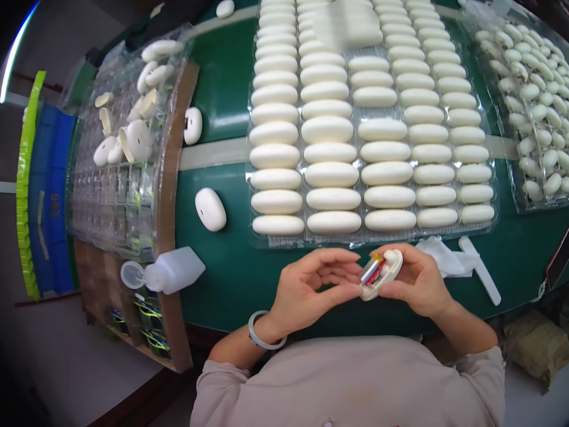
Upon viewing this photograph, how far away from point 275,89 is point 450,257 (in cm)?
36.6

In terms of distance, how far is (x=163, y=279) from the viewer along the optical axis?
0.274 metres

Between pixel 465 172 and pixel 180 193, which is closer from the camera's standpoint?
pixel 465 172

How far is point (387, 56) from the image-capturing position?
275 mm

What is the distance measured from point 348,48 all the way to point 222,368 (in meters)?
0.555

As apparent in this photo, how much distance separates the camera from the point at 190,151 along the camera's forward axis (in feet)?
1.190

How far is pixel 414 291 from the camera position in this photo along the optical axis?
200 mm

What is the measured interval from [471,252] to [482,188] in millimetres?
101

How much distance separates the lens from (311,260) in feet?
0.735

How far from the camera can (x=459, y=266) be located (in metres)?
0.252

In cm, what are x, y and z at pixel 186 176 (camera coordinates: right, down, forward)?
(-18.0, -6.5, 36.8)

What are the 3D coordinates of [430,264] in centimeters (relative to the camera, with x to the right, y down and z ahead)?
(16.7, 6.2, 20.9)

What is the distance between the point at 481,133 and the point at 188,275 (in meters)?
0.518

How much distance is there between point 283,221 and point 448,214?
0.235m

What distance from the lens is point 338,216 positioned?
0.892ft

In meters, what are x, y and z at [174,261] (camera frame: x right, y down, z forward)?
(-0.168, 0.074, 0.300)

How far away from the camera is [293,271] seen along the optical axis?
8.98 inches

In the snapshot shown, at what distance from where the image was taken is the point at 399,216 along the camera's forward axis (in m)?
0.255

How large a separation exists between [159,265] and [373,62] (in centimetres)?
44.9
